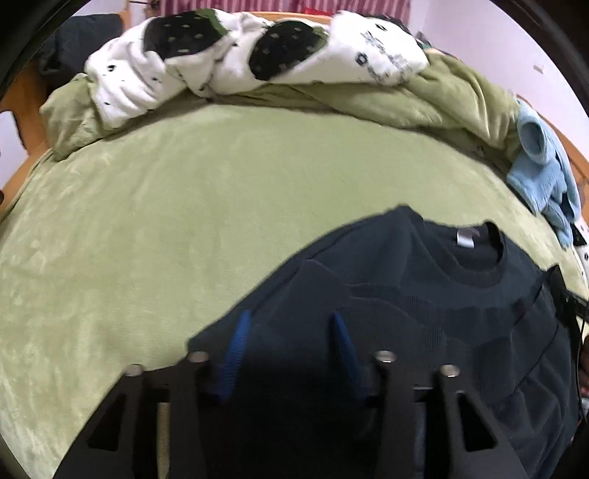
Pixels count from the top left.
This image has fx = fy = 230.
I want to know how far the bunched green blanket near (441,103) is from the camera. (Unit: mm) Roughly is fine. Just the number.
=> 318
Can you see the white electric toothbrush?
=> No.
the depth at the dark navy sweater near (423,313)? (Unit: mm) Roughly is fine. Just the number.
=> 140
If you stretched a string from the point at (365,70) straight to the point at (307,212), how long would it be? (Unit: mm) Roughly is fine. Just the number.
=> 326
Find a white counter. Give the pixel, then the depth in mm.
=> Can't see any white counter.
